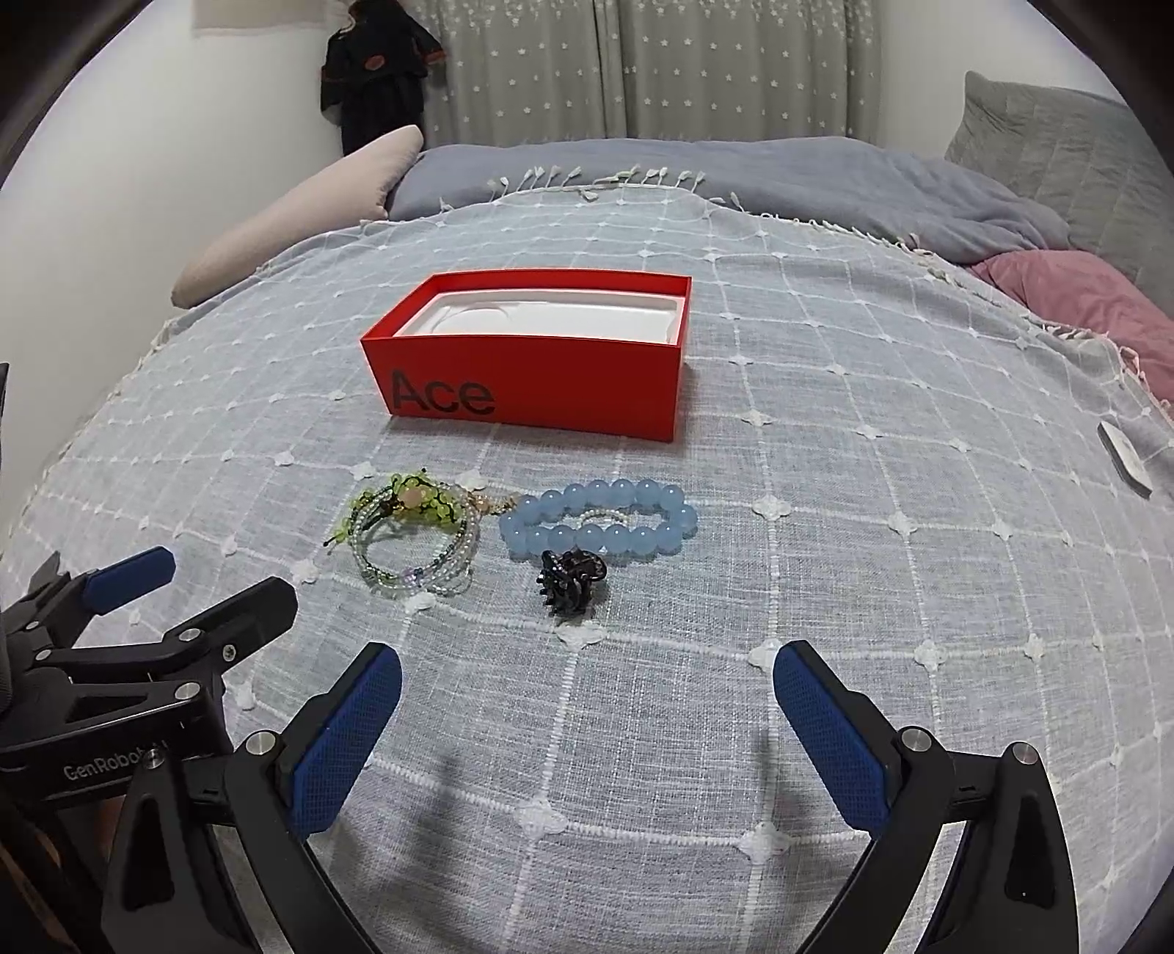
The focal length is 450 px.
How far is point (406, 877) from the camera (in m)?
0.105
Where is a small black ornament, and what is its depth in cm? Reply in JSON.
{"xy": [569, 574], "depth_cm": 16.6}
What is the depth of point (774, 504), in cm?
19.5
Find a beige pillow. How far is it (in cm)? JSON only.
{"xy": [348, 194], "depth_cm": 63.9}
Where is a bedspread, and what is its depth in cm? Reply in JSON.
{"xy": [899, 475], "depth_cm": 20.4}
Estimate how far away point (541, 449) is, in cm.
23.4
